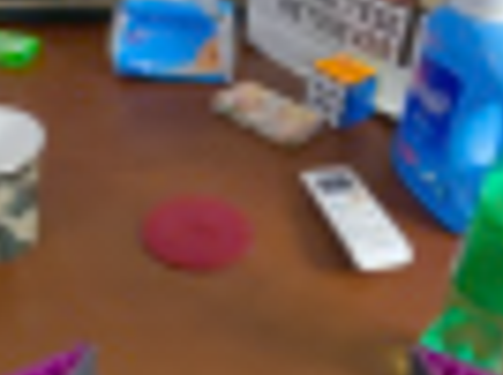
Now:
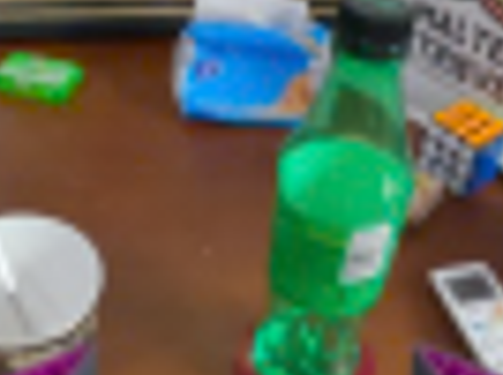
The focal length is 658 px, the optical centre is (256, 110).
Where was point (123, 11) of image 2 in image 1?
[73, 1]
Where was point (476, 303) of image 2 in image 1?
[338, 193]
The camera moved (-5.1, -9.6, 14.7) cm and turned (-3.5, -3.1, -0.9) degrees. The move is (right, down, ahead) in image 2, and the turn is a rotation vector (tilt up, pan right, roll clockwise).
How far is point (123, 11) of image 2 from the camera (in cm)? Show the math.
Same point in image 1: (73, 1)
Lens distortion: too large to triangulate
Depth: about 71.4 cm
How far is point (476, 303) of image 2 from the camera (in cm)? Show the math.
Same point in image 1: (338, 193)
Lens distortion: too large to triangulate
Depth: about 42.7 cm
